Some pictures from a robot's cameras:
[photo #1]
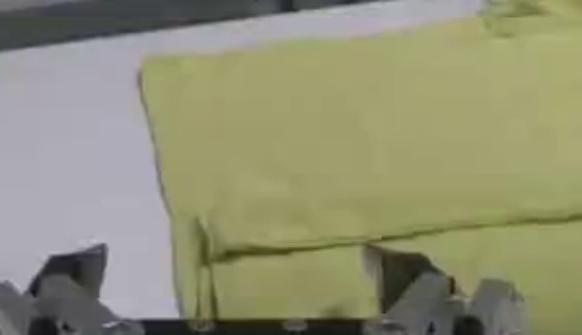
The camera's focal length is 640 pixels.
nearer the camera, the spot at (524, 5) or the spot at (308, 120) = the spot at (308, 120)
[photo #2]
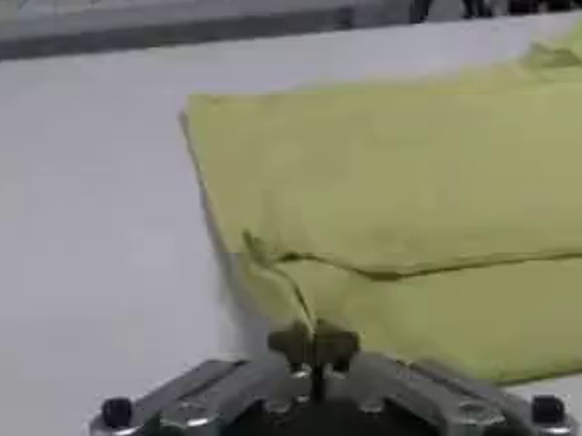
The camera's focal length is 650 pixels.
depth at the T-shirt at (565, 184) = 34 centimeters
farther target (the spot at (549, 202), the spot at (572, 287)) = the spot at (549, 202)
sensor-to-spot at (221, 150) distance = 39 centimeters
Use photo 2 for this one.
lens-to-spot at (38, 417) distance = 23 centimeters
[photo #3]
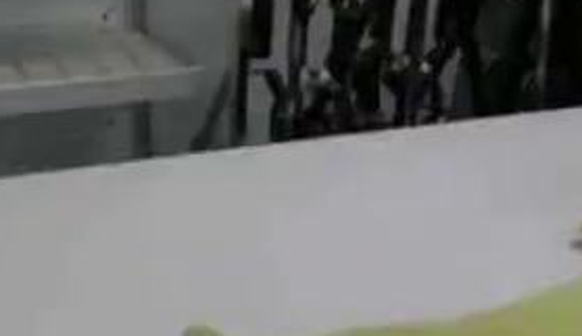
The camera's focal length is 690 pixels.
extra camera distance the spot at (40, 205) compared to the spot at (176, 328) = 11 centimeters
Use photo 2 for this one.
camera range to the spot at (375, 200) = 33 centimeters
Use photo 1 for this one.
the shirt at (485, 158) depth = 34 centimeters
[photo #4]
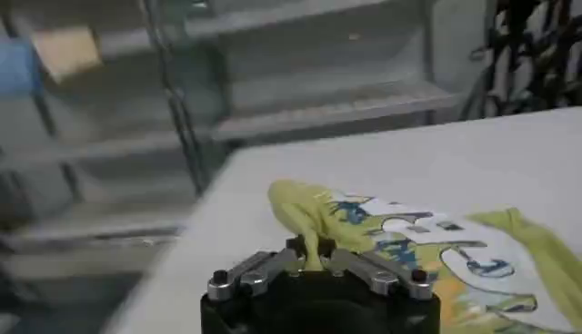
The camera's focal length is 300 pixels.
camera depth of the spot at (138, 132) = 128 centimeters
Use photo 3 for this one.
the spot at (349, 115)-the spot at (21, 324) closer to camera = the spot at (21, 324)
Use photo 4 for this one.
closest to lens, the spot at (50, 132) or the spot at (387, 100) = the spot at (387, 100)
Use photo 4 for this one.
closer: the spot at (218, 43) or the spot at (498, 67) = the spot at (498, 67)
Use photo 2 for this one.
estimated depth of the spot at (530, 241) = 30 centimeters
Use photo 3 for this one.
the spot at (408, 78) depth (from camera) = 132 centimeters
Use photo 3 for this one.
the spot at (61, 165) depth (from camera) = 126 centimeters
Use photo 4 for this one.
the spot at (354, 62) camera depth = 133 centimeters
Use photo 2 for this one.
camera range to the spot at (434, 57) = 53 centimeters
